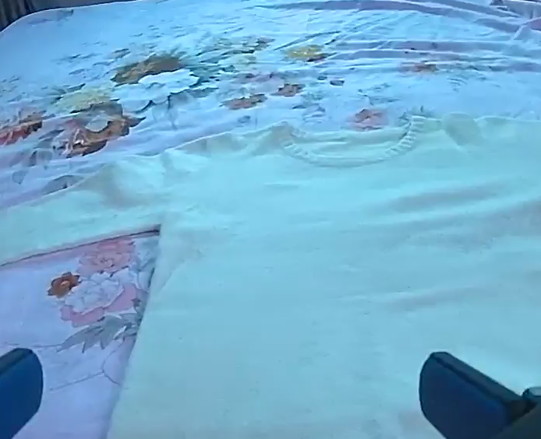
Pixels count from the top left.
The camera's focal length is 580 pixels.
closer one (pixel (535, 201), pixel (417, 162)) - Pixel (535, 201)
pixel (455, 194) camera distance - 527 mm
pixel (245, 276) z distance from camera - 470 mm
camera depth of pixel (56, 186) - 645 mm
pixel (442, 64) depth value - 804 mm
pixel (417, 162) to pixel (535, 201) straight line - 136 mm
